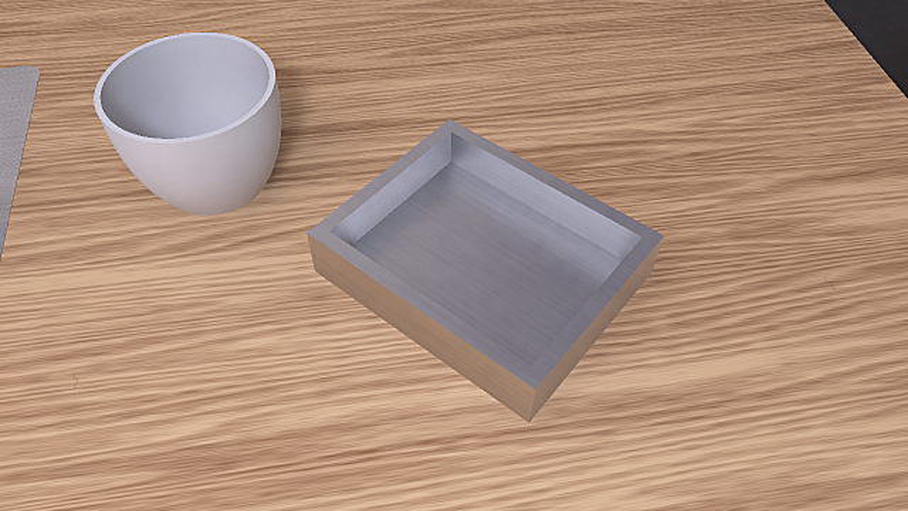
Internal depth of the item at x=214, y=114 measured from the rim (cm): 5.9
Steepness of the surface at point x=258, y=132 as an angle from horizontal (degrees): 88
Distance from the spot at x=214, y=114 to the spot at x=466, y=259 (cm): 17.4
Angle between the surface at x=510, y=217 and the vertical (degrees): 90
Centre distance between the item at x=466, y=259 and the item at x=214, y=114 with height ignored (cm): 16.3
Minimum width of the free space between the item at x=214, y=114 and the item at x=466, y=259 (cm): 4.9
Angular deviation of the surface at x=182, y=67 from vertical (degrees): 4
